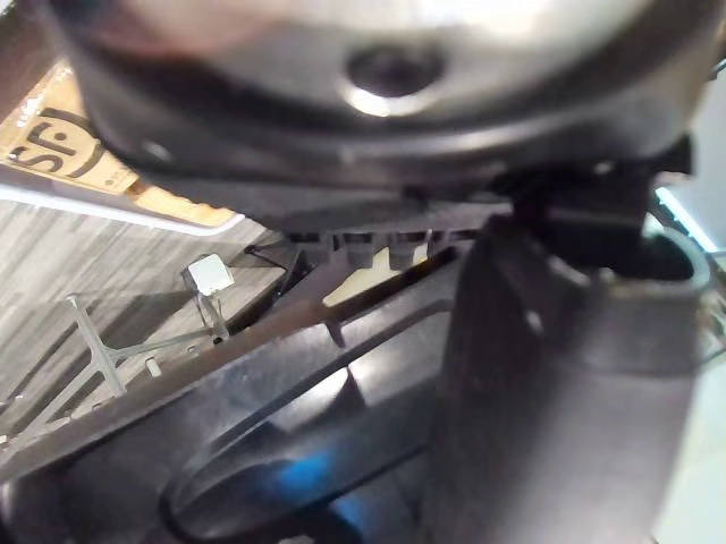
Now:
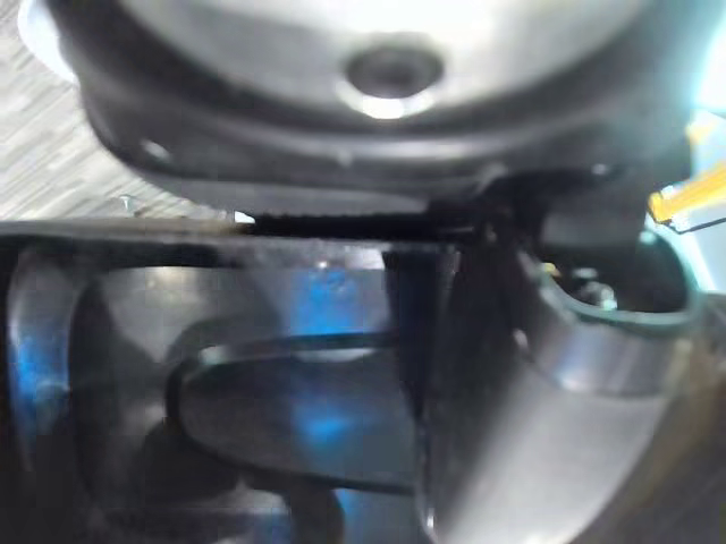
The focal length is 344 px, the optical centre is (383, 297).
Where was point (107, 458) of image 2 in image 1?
out of view
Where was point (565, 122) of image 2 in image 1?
moved
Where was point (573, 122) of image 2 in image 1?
moved
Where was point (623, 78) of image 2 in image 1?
moved
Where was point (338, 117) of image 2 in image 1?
moved
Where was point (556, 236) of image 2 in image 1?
moved
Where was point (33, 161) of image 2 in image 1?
out of view
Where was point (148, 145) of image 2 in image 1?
on the gripper
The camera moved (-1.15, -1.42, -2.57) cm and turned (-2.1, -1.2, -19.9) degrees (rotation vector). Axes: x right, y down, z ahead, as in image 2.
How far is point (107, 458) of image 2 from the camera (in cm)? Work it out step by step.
In image 1: out of view, so can't triangulate
Depth by eye: about 12.0 cm
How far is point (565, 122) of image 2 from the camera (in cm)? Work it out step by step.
In image 1: it moved, so can't triangulate
Depth by eye: about 4.1 cm
